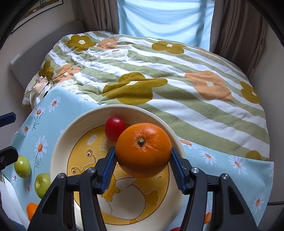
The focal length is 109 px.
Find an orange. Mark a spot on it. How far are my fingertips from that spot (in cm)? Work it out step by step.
Where the fingertips would meet: pixel (143, 151), depth ≈ 12.9 cm
Orange: pixel (143, 150), depth ≈ 9.1 cm
Ahead = object depth - fingertip depth = 9.1 - 12.9 = -3.8 cm
Right of the fingertips ≈ 0.0 cm
Down from the fingertips ≈ -1.2 cm
Distance = sqrt(ahead^2 + right^2 + down^2) = sqrt((-3.8)^2 + 0.0^2 + (-1.2)^2) = 4.0 cm
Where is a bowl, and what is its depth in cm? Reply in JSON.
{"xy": [58, 153], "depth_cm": 13.4}
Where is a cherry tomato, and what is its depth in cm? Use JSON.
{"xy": [114, 128], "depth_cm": 15.4}
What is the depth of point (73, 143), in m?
0.159
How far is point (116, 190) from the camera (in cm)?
12.8
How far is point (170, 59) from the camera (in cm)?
60.9
